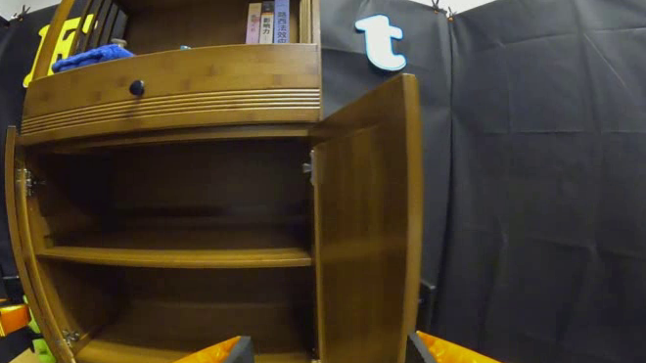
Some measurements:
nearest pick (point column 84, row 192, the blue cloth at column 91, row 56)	blue cloth at column 91, row 56
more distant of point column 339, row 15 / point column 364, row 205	point column 339, row 15
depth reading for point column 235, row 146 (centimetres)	82.2
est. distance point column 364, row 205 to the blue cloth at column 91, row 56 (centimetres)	58.0
